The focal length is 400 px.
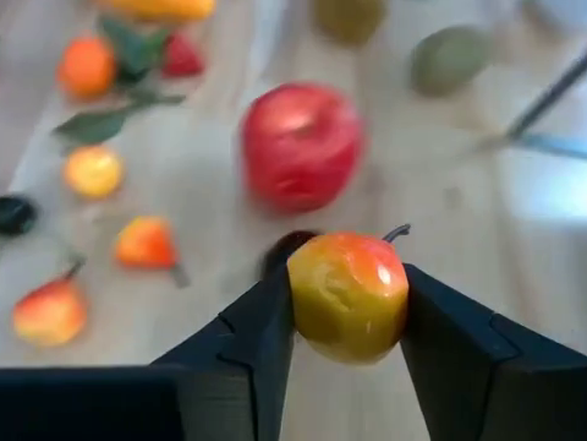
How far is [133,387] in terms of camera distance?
0.034 metres

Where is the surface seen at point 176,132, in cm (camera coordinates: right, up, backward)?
(-8.4, 6.3, -29.2)

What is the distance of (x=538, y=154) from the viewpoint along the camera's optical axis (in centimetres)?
33.7

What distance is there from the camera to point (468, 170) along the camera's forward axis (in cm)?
31.7

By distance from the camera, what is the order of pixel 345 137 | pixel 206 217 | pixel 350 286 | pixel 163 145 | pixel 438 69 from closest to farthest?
pixel 350 286, pixel 345 137, pixel 206 217, pixel 163 145, pixel 438 69

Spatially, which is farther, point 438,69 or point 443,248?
point 438,69

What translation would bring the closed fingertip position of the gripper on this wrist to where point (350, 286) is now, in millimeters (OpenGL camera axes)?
(-4, 4, 24)

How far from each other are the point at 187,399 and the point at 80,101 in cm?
30.8

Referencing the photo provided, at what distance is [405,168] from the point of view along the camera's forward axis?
308 mm

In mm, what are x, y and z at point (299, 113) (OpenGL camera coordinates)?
(3, 61, -227)

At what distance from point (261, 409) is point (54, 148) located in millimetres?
267

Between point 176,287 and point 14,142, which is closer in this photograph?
point 176,287

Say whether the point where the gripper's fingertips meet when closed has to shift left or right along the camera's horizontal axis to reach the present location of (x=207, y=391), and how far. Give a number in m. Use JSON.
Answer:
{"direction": "left", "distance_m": 0.026}

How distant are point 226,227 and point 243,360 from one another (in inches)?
8.18

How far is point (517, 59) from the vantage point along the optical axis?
394 millimetres

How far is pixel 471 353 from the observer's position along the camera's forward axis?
6.3 cm

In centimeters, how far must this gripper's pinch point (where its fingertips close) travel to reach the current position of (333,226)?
16.9

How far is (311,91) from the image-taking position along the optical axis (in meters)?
0.236

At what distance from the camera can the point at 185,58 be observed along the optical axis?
0.299 meters

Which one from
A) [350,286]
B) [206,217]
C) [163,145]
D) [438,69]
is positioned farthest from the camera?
[438,69]

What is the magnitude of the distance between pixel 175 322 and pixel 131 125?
14.6 cm

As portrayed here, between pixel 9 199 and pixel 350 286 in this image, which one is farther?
pixel 9 199

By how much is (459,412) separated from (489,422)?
10 millimetres

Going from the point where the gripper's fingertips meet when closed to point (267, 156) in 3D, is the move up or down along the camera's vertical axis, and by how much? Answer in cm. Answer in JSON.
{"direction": "up", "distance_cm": 5.4}

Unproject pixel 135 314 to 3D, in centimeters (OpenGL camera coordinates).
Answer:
(-9.0, -5.4, -23.2)

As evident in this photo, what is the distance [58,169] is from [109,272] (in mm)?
82

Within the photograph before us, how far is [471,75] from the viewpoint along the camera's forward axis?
33.6 cm
